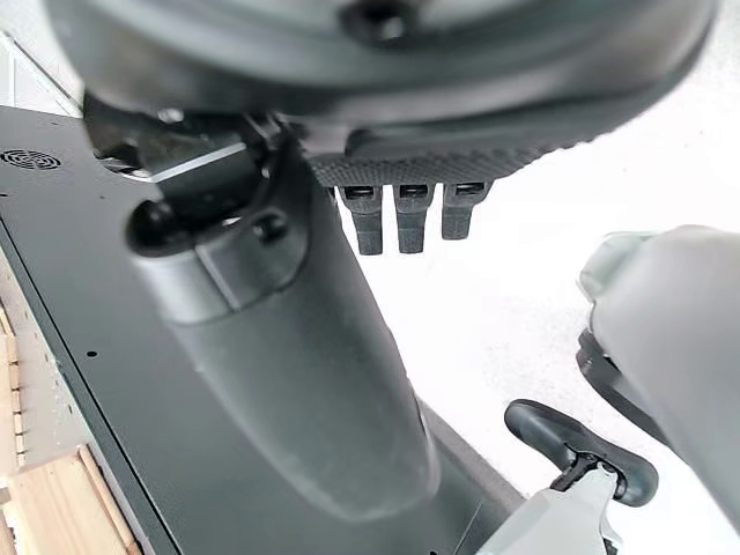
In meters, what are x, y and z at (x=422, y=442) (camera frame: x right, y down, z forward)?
(0.012, 0.035, 0.078)

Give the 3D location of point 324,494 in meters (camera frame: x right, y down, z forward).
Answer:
(-0.009, 0.041, 0.068)

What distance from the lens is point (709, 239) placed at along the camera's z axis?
168 mm

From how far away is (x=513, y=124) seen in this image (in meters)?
0.054

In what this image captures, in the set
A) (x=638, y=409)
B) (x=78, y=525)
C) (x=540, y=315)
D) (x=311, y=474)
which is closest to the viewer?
(x=311, y=474)

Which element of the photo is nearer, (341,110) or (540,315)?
(341,110)

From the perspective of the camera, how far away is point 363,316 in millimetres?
65

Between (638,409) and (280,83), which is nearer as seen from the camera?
(280,83)

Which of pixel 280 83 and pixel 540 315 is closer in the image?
pixel 280 83

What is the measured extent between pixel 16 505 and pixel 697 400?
1.754ft

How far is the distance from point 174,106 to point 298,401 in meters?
0.048

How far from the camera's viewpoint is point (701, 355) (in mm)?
151

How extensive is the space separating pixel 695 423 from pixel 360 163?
18.2 cm

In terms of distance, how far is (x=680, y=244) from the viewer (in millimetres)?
176

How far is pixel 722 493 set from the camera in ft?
0.444

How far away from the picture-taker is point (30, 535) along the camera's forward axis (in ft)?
1.023

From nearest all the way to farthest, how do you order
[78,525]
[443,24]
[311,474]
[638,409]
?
[443,24] < [311,474] < [638,409] < [78,525]

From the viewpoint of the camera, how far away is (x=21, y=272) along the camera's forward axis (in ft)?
1.669

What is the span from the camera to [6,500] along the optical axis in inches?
13.49

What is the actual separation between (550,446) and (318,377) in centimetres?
53.8

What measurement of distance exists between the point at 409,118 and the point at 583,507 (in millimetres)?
491

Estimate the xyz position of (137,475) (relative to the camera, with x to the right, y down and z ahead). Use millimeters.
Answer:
(-238, 195, 359)

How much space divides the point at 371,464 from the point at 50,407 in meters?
0.579
